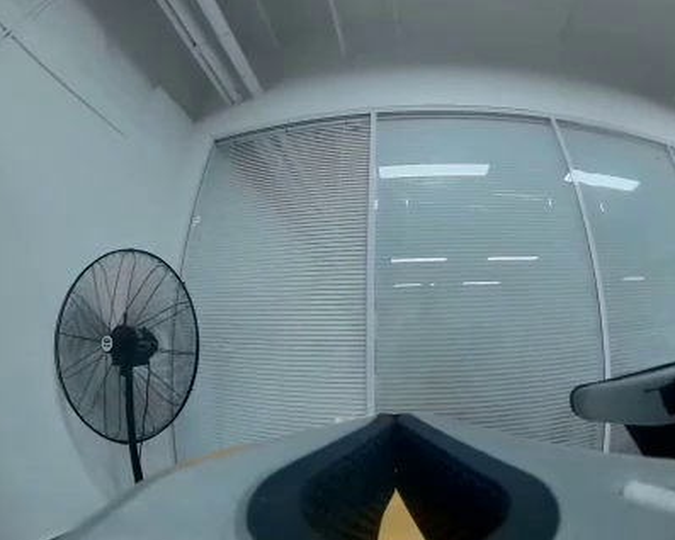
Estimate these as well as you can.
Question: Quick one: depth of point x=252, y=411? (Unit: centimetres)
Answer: about 112.7 cm

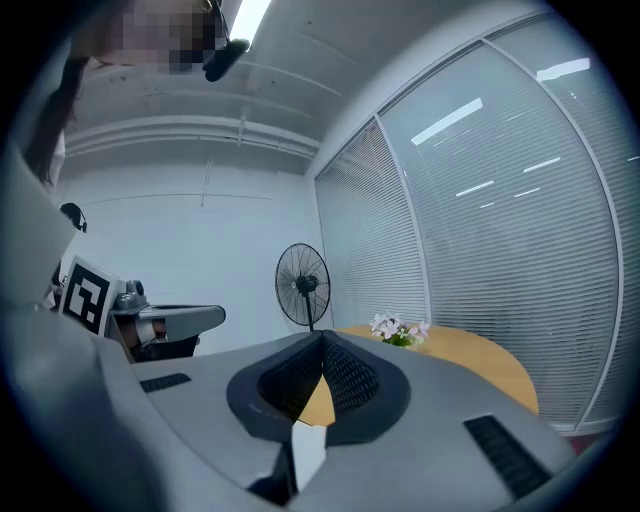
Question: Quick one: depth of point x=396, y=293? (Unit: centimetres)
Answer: about 102.6 cm

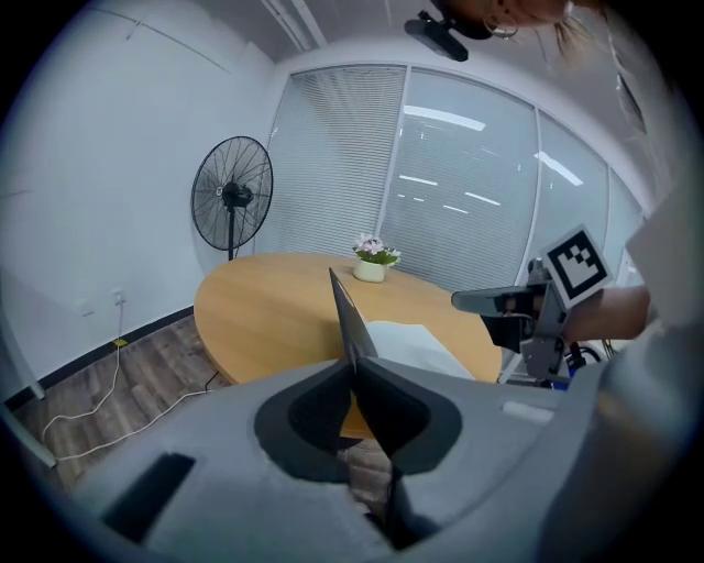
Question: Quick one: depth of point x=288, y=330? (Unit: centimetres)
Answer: about 27.7 cm

